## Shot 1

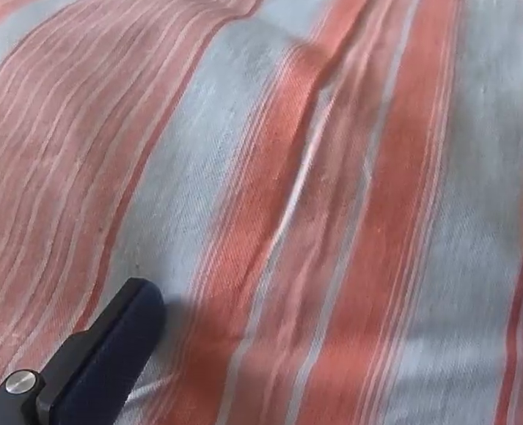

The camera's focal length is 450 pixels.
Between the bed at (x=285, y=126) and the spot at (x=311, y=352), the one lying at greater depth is the bed at (x=285, y=126).
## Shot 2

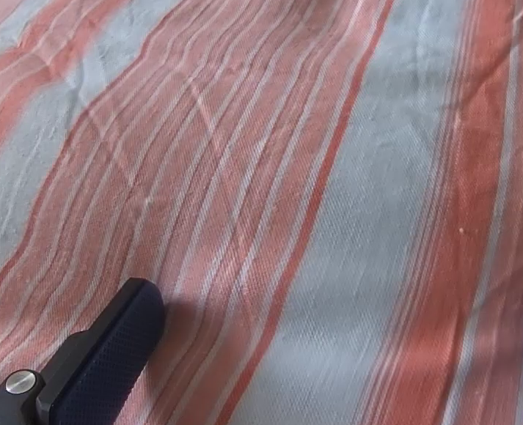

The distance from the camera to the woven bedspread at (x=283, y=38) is 14.1 cm.
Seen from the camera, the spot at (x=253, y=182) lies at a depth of 11.4 cm.
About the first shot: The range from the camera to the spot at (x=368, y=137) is 11.5 cm.
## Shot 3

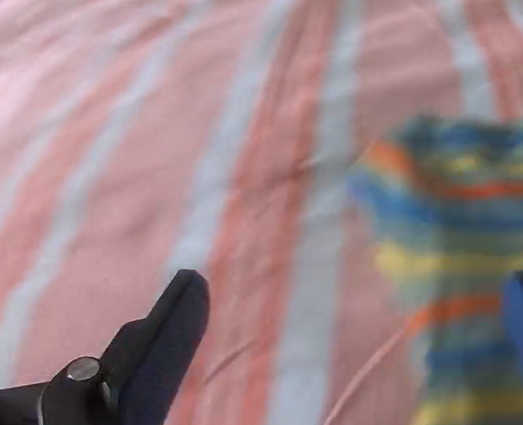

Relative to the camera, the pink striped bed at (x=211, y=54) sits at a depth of 41.1 cm.
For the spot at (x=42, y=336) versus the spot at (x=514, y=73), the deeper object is the spot at (x=514, y=73).
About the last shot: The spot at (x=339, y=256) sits 24.7 cm from the camera.
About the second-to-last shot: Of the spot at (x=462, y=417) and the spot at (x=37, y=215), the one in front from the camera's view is the spot at (x=462, y=417).
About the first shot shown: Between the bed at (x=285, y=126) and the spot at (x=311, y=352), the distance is 6.0 cm.
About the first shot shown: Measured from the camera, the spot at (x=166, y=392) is 9.3 cm away.
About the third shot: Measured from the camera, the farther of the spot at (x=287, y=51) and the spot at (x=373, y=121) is the spot at (x=287, y=51).
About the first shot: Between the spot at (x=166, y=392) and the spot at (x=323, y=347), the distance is 3.6 cm.
